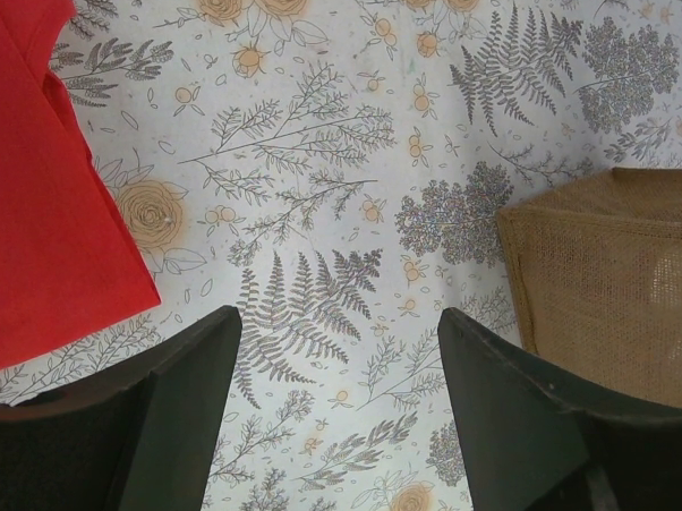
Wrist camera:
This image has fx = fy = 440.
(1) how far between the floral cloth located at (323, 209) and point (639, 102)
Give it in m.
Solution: 0.357 metres
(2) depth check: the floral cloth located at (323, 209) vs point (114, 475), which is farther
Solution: The floral cloth located at (323, 209)
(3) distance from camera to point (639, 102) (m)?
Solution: 0.436 metres
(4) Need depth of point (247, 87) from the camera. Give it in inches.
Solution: 11.2 inches
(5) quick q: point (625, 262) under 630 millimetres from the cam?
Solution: Yes
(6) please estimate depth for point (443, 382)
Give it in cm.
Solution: 37.2 centimetres
